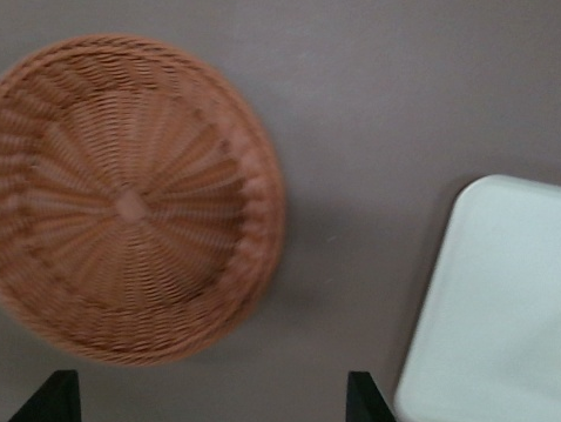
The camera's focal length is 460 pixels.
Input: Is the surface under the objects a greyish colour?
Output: Yes, the surface is a greyish colour.
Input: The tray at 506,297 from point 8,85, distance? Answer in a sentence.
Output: Measured in 3D, the distance from the tray at 506,297 to point 8,85 is 50 centimetres.
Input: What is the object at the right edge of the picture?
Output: A pale, flat item with rounded corners
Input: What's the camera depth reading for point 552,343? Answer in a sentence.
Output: The camera sees point 552,343 at a depth of 47 centimetres.
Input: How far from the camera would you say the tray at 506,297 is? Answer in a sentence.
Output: The distance from the camera to the tray at 506,297 comes out to 46 centimetres.
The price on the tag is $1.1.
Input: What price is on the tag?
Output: The price on the tag is $1.1.
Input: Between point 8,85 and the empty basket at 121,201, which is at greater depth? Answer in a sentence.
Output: Comparing the empty basket at 121,201 and point 8,85, the more distant object is the empty basket at 121,201.
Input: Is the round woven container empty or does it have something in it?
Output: The round woven container is empty.
